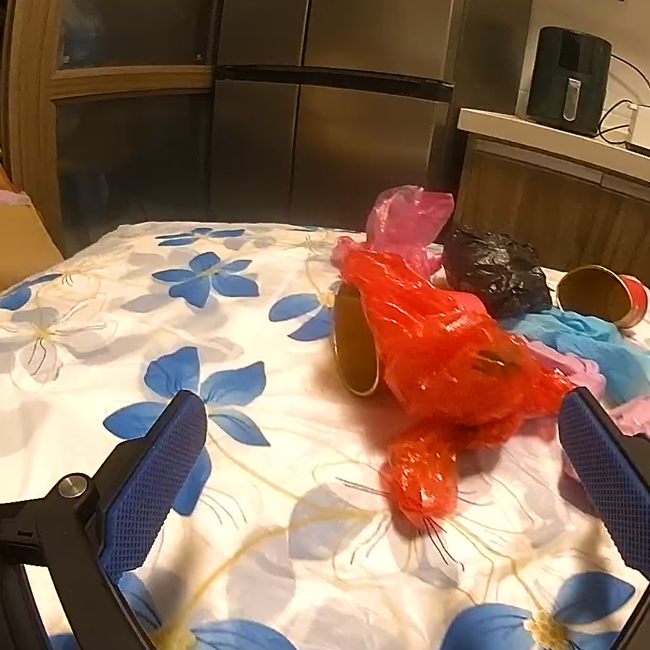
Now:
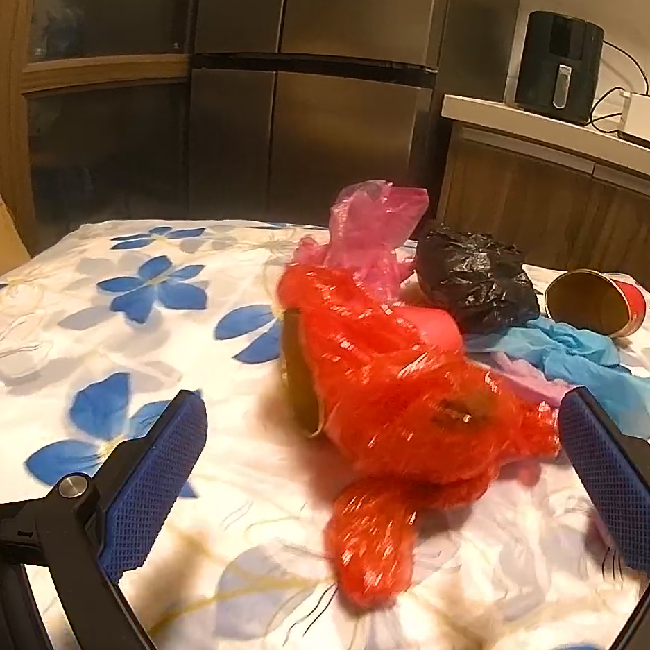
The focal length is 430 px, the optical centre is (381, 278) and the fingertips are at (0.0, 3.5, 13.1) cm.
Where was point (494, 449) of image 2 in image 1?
[520, 393]
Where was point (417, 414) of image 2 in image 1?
[460, 363]
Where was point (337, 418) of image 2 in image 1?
[394, 370]
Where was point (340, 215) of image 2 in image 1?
[381, 214]
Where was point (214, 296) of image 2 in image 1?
[264, 286]
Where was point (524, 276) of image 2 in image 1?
[539, 270]
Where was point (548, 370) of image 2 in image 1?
[560, 348]
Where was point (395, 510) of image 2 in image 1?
[441, 448]
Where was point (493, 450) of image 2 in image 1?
[519, 394]
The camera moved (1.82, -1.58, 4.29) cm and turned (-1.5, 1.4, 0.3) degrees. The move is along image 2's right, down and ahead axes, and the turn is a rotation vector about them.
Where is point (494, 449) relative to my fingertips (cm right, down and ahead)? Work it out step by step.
Same point in image 1: (520, 393)
Lens distortion: too large to triangulate
Depth: about 14.9 cm
Right of the camera: about 4.3 cm
Down from the camera: about 6.4 cm
From the fingertips = (right, down, depth) - fingertips = (4.3, 6.4, 14.9) - (0.0, 3.5, 13.1) = (4.3, 2.9, 1.8) cm
If I closed now, would that point be between the fingertips? no
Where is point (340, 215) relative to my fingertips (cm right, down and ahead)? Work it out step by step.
Same point in image 1: (381, 214)
Lens distortion: small
With the camera's turn undone = (381, 214) rotated by (1.5, -1.4, -0.3) degrees = (370, 202)
Shift in x = 370 - 340 = 30 px
Pixels from centre = 370 - 381 = -11 px
Depth = (focal length * move right - pixels from centre * move ahead) / shift = (430 * 1.82 - (-11) * 4.29) / 30 = (782.6 - (-47.19)) / 30 = 829.79 / 30 = 27.7 cm
Right of the camera = (x - centre x) * depth / focal length = (340 - 381) * 27.7 / 430 = -2.6 cm
Down from the camera = (y - centre y) * depth / focal length = (215 - 278) * 27.7 / 430 = -4.1 cm
From the fingertips = (right, down, depth) - fingertips = (-2.6, -4.1, 27.7) - (0.0, 3.5, 13.1) = (-2.6, -7.6, 14.6) cm
If I closed now, would that point be between the fingertips? no
